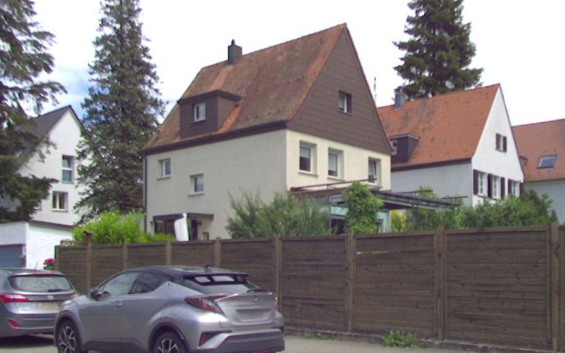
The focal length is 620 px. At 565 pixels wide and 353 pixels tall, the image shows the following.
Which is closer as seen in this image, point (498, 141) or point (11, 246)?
point (11, 246)

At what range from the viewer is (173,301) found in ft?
26.5

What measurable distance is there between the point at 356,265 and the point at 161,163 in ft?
65.8

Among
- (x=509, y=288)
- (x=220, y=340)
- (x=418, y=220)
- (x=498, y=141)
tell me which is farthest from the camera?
(x=498, y=141)

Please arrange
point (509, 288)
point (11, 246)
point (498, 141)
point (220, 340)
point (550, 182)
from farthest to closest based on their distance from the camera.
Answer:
point (550, 182) → point (498, 141) → point (11, 246) → point (509, 288) → point (220, 340)

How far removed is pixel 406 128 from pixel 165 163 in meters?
16.7

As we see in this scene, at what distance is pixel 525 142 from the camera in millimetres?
48805

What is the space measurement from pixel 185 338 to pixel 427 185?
29.5 meters

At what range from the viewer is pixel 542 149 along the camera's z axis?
47274 mm

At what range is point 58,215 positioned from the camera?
42043mm

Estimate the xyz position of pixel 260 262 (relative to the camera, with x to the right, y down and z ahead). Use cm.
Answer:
(-47, 178, 1305)

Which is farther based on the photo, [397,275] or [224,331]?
[397,275]

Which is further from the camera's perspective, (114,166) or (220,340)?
(114,166)

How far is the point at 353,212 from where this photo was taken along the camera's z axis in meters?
26.8

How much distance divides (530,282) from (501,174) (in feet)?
96.8

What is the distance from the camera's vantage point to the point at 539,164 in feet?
152

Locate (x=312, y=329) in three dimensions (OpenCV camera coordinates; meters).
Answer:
(0.60, 2.90, 11.88)

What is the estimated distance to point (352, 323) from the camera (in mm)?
11207

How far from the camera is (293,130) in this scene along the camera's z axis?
24776 mm

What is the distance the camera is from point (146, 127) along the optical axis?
36.1m

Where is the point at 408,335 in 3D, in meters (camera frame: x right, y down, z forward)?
(2.17, 2.66, 10.44)

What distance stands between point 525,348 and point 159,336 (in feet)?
17.8

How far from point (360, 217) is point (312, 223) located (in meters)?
4.73
